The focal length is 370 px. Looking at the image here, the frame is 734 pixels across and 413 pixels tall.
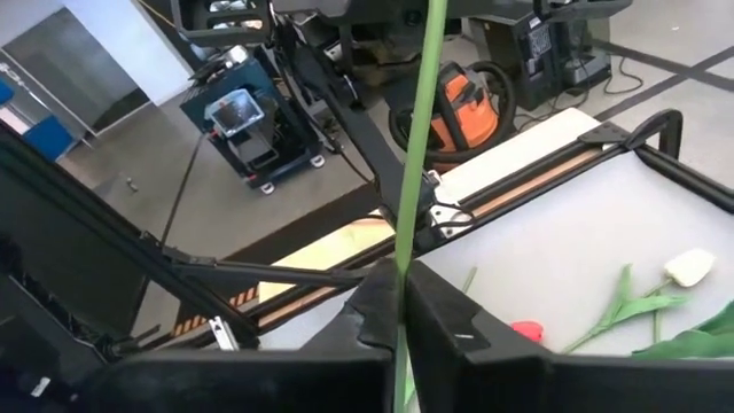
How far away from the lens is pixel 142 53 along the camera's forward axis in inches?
177.91

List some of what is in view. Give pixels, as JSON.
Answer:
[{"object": "thin green stem", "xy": [404, 248]}]

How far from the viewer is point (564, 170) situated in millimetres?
618

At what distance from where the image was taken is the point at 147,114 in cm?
510.9

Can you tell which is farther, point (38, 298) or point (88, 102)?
point (88, 102)

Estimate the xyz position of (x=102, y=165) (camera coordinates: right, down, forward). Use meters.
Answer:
(-3.401, -0.549, 4.691)

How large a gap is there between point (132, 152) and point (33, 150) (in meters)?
5.313

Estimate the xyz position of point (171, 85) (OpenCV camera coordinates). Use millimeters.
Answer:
(-2557, -1596, 4766)

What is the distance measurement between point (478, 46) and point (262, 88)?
1.416m

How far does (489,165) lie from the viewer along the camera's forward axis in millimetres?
720

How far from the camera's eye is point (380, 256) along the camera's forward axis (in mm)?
674

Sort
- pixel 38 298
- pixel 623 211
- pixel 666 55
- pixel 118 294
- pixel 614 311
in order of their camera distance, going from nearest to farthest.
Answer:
pixel 614 311
pixel 623 211
pixel 38 298
pixel 666 55
pixel 118 294

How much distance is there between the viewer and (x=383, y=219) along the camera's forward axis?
748 millimetres

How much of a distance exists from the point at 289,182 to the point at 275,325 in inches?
85.81

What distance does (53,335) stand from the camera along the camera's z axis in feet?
2.044

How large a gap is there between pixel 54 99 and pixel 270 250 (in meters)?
3.976

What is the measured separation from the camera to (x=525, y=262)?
541 mm

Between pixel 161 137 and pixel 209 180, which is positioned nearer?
pixel 209 180
